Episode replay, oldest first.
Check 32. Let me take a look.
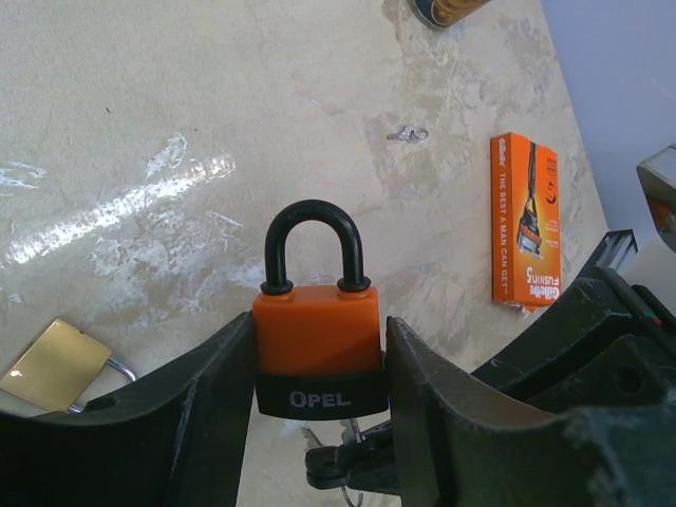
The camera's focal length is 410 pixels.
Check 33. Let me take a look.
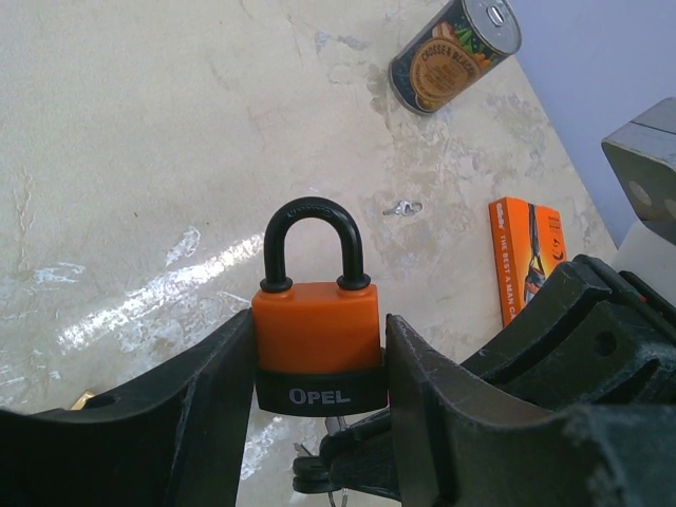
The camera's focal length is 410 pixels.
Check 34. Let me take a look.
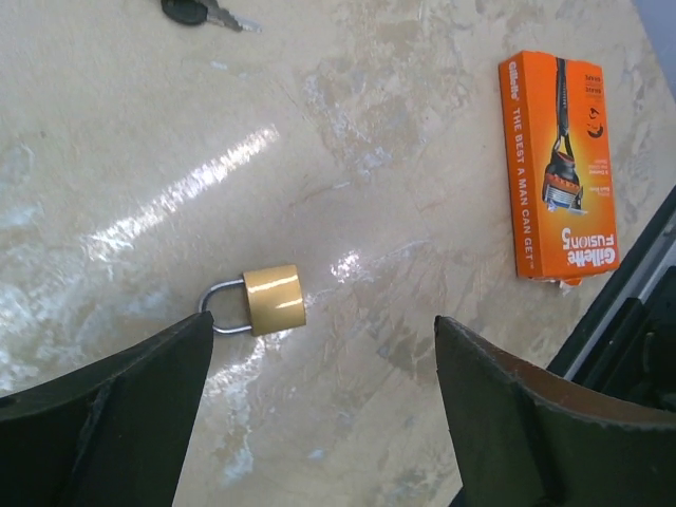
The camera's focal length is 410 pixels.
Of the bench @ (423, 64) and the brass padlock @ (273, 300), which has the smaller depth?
the brass padlock
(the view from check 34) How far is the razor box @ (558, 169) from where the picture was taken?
approx. 0.325 metres
